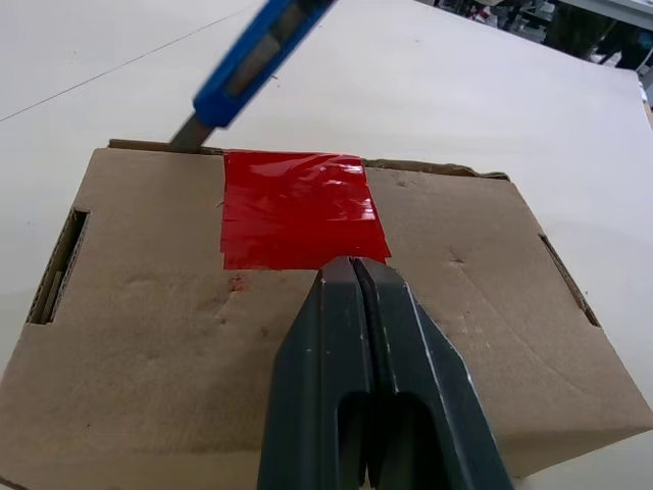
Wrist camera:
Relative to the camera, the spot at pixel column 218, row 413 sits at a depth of 3.0 in.
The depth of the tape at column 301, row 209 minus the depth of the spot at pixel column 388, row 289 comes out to 1.5 in.
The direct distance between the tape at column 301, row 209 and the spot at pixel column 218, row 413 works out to 2.4 in.
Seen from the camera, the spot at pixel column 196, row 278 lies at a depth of 3.8 in.
